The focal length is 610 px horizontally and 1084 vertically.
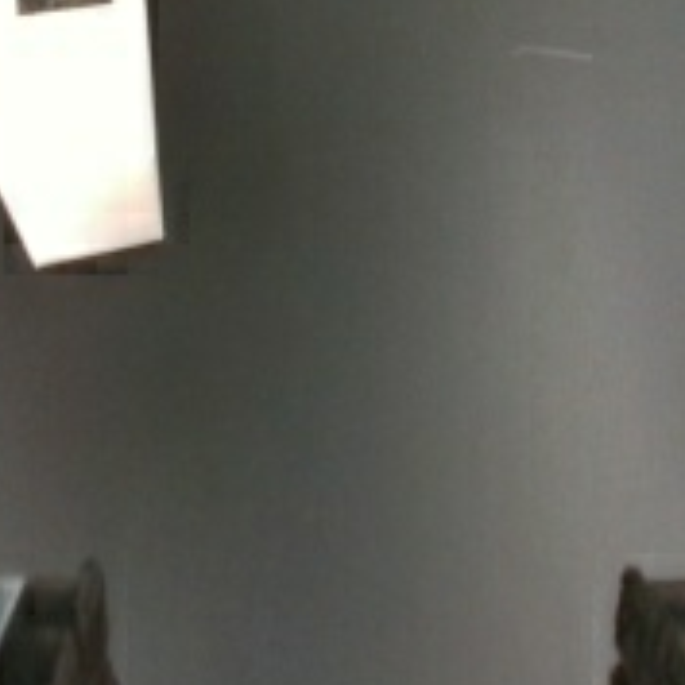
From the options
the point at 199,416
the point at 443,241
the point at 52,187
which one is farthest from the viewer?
the point at 443,241

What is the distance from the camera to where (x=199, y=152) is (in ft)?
0.524

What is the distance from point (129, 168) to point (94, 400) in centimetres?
3.7

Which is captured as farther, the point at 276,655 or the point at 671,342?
the point at 671,342

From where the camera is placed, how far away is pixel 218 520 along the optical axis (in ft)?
0.480

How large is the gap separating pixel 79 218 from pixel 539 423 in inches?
4.72

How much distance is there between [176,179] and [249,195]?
0.019m

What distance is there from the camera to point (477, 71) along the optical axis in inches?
7.11

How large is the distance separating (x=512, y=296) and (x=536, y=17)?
0.053m

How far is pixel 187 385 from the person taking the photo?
0.150 m

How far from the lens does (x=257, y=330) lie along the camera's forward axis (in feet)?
0.510

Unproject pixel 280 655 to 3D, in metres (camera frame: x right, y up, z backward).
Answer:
(-0.015, -0.041, -0.144)

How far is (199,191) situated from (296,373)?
0.122 ft

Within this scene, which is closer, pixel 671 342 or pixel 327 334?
pixel 327 334

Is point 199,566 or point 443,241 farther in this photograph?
point 443,241

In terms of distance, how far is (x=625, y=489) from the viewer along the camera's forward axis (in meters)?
0.169

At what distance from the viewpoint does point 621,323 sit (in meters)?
0.177

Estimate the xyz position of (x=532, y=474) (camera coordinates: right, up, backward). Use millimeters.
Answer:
(50, -19, -164)

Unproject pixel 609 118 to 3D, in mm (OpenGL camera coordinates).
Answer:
(81, 38, -187)

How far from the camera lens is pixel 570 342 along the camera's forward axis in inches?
6.80

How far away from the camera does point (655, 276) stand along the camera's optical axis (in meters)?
0.182

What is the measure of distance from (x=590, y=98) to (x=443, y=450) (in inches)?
3.14

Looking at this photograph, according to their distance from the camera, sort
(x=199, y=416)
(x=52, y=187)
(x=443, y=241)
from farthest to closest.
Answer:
(x=443, y=241)
(x=199, y=416)
(x=52, y=187)
